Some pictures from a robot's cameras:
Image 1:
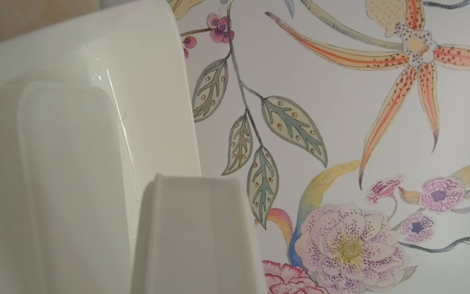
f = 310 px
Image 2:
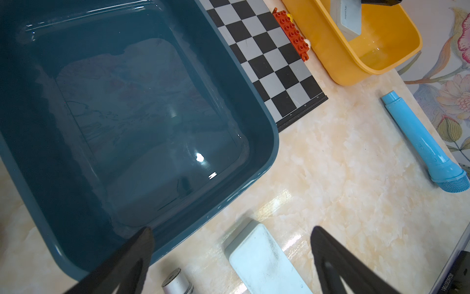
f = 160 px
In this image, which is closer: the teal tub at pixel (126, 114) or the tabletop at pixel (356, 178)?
teal tub
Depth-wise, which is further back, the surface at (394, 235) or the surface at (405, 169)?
surface at (405, 169)
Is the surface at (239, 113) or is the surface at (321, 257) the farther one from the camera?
surface at (239, 113)
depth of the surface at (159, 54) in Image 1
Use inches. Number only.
9.2
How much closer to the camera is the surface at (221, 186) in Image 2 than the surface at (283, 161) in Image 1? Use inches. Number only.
4.1
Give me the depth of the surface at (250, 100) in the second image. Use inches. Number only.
8.9
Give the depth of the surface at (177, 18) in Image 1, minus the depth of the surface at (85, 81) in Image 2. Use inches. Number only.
2.7
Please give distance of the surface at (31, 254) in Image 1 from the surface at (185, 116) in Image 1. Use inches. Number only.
6.4
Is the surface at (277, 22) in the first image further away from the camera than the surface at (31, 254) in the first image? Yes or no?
yes
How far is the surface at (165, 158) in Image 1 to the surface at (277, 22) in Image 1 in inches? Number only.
6.1
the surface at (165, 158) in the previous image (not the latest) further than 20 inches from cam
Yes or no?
no
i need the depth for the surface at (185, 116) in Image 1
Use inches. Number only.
10.3
